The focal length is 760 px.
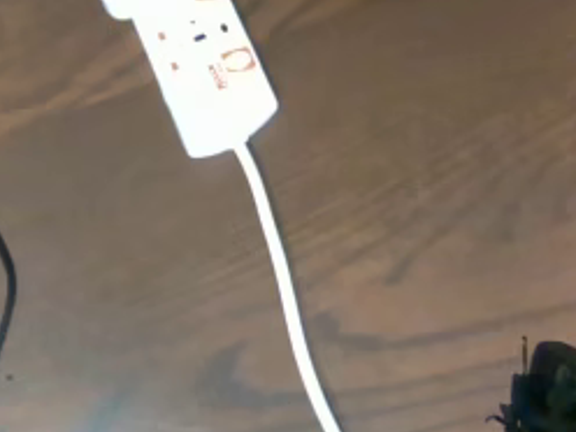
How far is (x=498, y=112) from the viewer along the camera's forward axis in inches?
20.56

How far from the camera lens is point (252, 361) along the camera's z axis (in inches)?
19.13

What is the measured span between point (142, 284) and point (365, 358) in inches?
5.69

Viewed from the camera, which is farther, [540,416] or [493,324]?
[493,324]

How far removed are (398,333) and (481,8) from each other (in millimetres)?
221

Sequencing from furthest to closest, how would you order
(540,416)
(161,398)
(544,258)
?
(544,258)
(161,398)
(540,416)

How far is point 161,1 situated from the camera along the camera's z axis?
470 millimetres

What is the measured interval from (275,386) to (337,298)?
6.7cm

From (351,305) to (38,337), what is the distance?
20.0 centimetres

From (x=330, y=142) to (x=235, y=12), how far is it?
0.11m

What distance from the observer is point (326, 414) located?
48.5 centimetres

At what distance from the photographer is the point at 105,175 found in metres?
0.49

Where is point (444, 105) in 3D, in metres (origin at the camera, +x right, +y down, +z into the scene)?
(0.098, -0.073, 0.519)

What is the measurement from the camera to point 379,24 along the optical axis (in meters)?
0.52

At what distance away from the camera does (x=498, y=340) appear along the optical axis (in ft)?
1.65

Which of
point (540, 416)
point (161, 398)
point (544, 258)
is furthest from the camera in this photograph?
point (544, 258)

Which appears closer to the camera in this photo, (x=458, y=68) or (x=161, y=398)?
(x=161, y=398)

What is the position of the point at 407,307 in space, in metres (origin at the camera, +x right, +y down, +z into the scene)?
(0.070, 0.056, 0.500)

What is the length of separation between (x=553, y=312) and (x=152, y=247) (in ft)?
0.81

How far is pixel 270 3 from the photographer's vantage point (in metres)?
0.52

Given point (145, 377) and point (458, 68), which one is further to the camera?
point (458, 68)

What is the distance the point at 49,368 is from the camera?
0.47m

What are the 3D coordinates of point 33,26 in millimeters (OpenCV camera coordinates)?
(-176, -132, 499)
